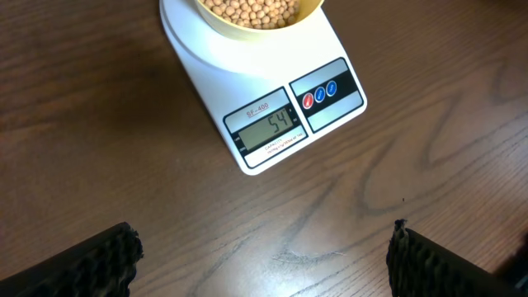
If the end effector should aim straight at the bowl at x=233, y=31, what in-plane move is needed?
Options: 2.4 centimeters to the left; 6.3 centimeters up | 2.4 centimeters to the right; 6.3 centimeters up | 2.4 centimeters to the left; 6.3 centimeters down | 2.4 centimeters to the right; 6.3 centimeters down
2.4 centimeters to the left; 6.3 centimeters up

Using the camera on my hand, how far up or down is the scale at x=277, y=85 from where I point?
1.4 centimeters up

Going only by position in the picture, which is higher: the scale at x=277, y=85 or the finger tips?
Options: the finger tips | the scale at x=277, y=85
the scale at x=277, y=85

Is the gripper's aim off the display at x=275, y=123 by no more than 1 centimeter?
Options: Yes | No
No

